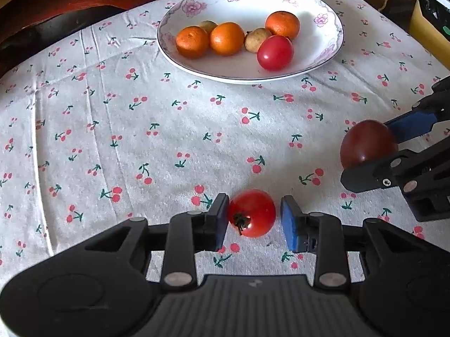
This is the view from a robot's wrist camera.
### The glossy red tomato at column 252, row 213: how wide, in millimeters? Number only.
27

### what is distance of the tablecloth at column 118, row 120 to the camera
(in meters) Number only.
0.206

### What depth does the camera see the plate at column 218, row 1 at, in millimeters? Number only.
283

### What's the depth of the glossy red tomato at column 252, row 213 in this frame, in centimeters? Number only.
14.2

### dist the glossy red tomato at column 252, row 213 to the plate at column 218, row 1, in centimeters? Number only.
25.5

